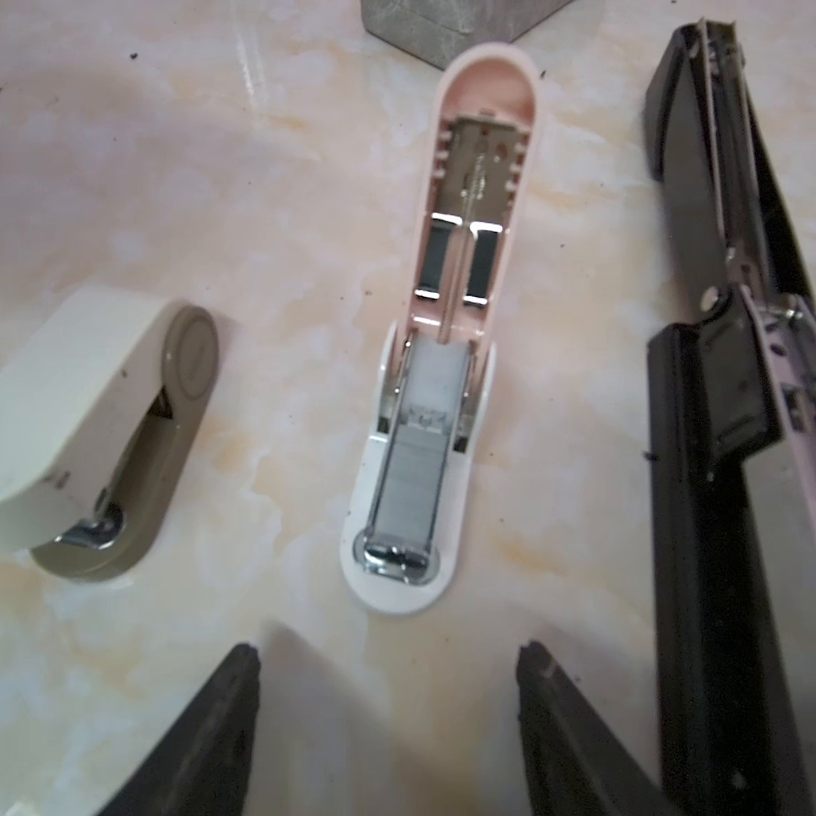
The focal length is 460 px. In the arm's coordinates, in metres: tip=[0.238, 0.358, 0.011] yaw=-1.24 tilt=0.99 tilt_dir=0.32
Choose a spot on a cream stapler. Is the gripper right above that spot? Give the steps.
Cream stapler: at (56, 466)
Going straight down, the gripper lands at: (379, 671)
Gap right in the picture ≈ -0.057 m
Gap up in the picture ≈ 0.029 m
Picture right, in the arm's axes = (cos(yaw), sin(yaw)) = (cos(-1.24), sin(-1.24)) = (0.325, -0.946)
Picture up, in the arm's axes = (-sin(yaw), cos(yaw)) = (0.946, 0.325)
Move = gap right * picture right + gap up * picture up = -0.057 * (0.325, -0.946) + 0.029 * (0.946, 0.325) = (0.009, 0.063) m
Goal = tip + move = (0.238, 0.358) + (0.009, 0.063) = (0.247, 0.421) m
Distance to move = sqrt(0.009^2 + 0.063^2) = 0.064 m
Lined up (within 0.02 m)? 0.064 >= 0.02, so no
